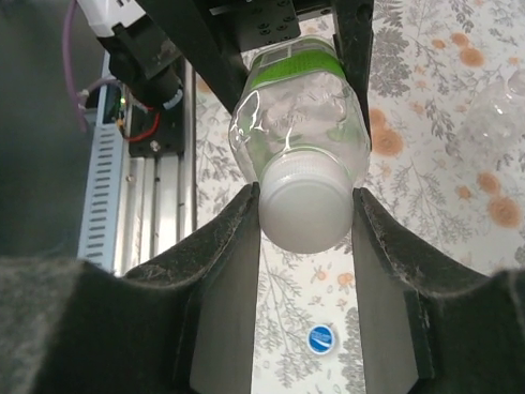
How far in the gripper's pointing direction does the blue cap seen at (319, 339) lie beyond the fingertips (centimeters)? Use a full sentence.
The gripper's remaining advance to be level with the blue cap seen at (319, 339) is 4.1 cm.

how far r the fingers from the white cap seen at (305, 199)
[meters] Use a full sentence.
Distance from the claw tips to the white cap seen at (305, 199) is estimated at 0.016 m.

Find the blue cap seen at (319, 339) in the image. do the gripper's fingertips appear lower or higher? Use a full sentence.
The gripper's fingertips are higher in the image.

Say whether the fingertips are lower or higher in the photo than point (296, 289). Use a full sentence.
In the photo, the fingertips appear higher than point (296, 289).

